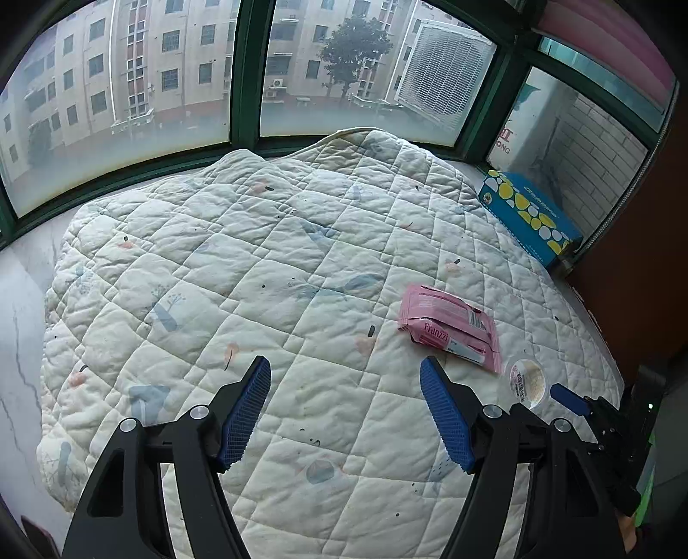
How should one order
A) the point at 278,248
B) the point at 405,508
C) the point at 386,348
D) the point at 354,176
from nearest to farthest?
the point at 405,508
the point at 386,348
the point at 278,248
the point at 354,176

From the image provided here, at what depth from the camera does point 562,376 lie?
0.874ft

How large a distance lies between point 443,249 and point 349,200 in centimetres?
16.1

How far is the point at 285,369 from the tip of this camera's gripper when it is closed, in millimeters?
108

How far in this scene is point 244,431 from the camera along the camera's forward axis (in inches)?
3.04

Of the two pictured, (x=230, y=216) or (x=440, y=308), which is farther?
(x=230, y=216)

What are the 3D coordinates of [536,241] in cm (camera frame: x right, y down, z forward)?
(36.6, -9.6, 39.8)

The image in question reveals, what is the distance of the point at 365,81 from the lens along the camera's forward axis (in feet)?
1.376

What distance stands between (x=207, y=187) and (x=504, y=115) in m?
0.778

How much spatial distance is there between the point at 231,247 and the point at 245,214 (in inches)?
2.35

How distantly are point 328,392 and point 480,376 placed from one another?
0.165m

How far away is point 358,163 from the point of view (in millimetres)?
452

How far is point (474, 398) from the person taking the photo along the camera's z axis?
0.267 ft

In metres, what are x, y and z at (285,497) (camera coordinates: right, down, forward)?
(-0.044, 0.158, 0.155)

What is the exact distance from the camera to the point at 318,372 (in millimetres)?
225

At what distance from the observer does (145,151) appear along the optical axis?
13.29 inches

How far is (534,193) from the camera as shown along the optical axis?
44.2 cm

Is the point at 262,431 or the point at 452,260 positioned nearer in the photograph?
the point at 262,431

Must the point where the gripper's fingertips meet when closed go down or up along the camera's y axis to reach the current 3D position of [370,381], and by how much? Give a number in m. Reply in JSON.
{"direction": "down", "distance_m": 0.046}

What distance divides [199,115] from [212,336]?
15.86 inches

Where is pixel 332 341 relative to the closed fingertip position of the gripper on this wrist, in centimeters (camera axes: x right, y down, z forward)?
(-1.0, 1.1, 11.6)

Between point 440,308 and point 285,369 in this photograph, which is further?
point 440,308

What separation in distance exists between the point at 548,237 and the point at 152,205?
661 millimetres

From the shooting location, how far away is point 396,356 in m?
0.249

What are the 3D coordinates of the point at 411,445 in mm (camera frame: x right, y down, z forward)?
(60, 134, 198)

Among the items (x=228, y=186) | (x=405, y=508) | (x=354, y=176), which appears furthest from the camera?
(x=354, y=176)

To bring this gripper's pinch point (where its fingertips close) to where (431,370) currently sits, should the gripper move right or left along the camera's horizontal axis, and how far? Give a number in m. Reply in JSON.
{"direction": "right", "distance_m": 0.037}
